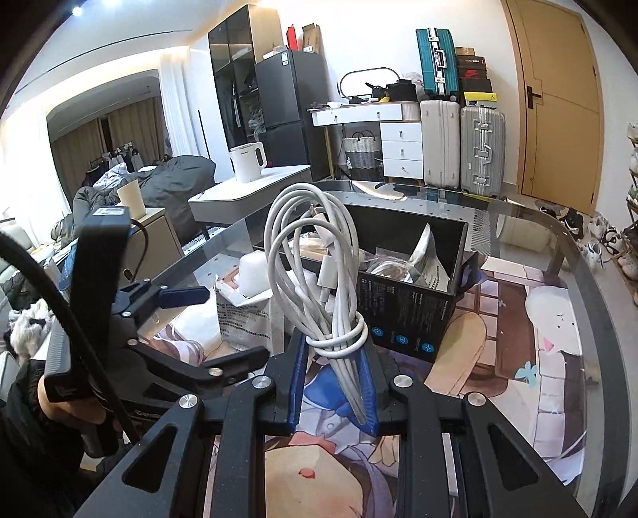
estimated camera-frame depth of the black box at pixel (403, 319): 17.1 centimetres
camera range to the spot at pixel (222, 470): 4.1 centimetres
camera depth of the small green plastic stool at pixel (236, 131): no small green plastic stool in this image
